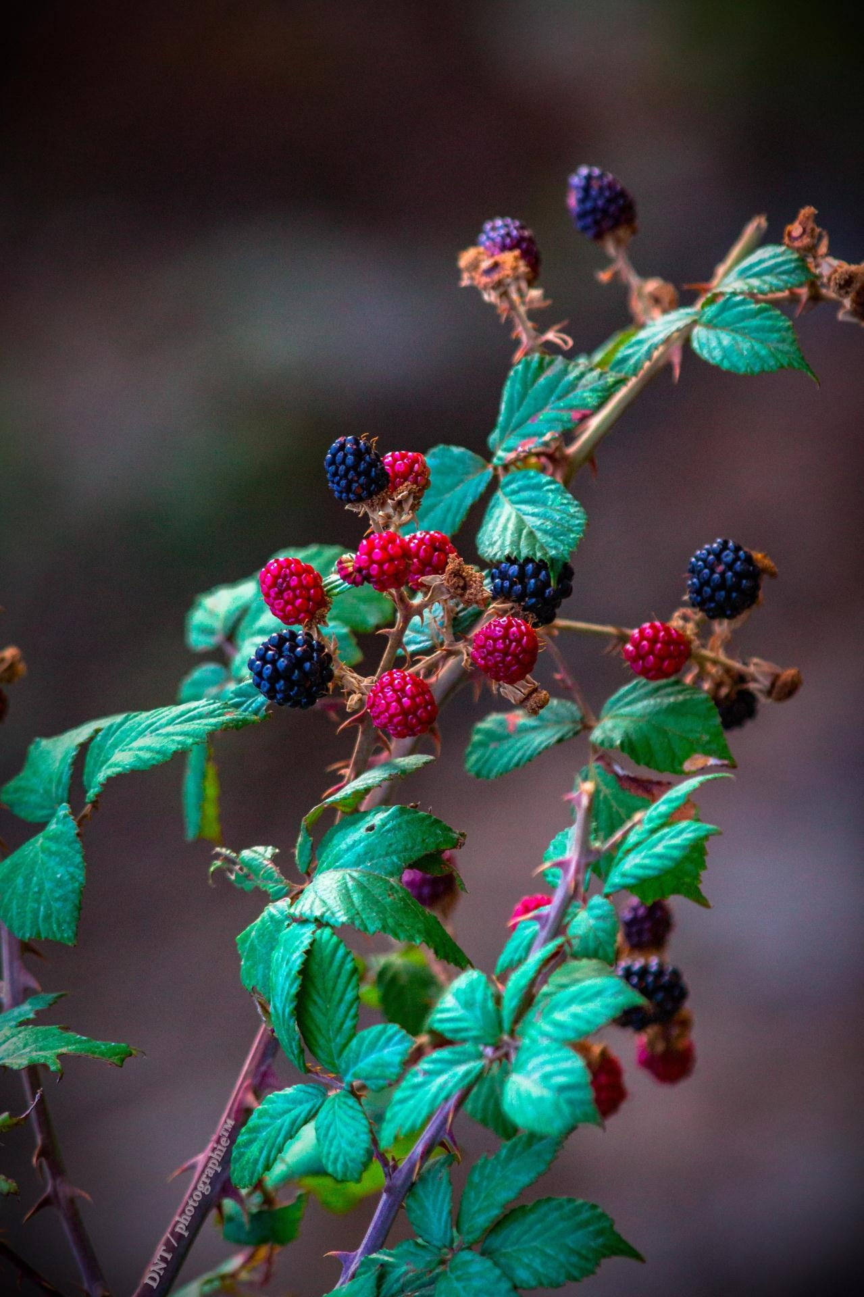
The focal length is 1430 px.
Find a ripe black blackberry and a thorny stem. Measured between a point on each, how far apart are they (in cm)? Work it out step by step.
Ripe black blackberry: at (723, 580), depth ≈ 29.6 cm
Thorny stem: at (453, 1106), depth ≈ 25.6 cm
Difference across the image ≈ 11.1 cm
Depth difference = 29.6 − 25.6 = 4.0 cm
Distance = √(difference across the image² + depth difference²) = √(11.1² + 4.0²) = 11.8 cm
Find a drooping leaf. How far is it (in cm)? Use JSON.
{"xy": [375, 909], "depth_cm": 25.4}
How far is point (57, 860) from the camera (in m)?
0.282
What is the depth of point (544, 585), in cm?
27.2
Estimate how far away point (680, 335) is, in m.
0.308
